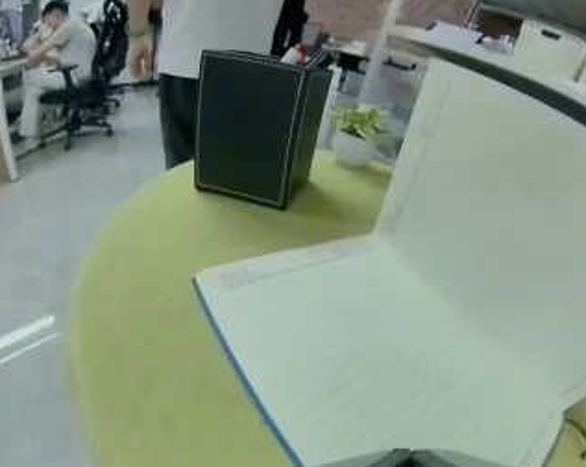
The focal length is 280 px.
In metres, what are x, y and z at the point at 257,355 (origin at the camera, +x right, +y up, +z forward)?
(-0.021, -0.060, 0.139)

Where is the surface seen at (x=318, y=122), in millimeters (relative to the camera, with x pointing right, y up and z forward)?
(21, 112, 291)

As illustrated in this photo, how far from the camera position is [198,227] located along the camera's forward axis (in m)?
0.232

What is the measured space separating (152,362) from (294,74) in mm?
200

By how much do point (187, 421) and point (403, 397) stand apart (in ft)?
0.341

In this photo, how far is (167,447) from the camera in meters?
0.099

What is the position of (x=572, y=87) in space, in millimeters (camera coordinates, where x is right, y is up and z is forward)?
(802, 557, 597)

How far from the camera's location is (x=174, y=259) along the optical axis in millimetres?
199

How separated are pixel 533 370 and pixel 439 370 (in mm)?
74

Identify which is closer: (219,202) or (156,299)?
(156,299)

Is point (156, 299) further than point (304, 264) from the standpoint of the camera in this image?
No

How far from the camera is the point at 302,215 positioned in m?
0.267

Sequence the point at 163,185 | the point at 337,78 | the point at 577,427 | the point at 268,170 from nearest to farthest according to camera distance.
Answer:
1. the point at 577,427
2. the point at 268,170
3. the point at 163,185
4. the point at 337,78

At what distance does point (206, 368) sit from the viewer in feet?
0.436

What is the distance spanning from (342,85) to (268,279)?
6.410 ft

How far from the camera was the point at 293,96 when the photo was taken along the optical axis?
215mm

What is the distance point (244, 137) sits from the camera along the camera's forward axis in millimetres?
242

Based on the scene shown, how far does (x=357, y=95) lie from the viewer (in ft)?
6.169

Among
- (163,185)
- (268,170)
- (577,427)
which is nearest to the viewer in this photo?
(577,427)

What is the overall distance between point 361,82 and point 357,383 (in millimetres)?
2072

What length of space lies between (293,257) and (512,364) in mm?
176

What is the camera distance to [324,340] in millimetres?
148

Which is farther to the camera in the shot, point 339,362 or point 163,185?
point 163,185
